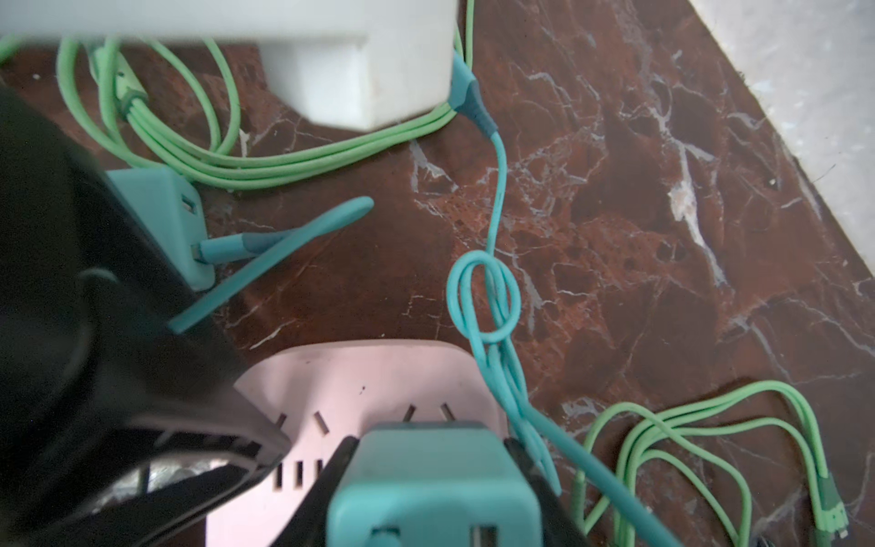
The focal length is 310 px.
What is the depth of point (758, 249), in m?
0.200
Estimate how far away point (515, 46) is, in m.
0.172
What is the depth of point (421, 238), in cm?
14.9
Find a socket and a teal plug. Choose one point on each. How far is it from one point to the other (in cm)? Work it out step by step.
Socket: pixel (378, 379), depth ≈ 10.5 cm
Teal plug: pixel (433, 477), depth ≈ 6.2 cm
Offset in the image plane ≈ 1.8 cm
Depth offset = 10.5 − 6.2 = 4.3 cm
Total distance = √(offset in the image plane² + depth offset²) = √(1.8² + 4.3²) = 4.7 cm
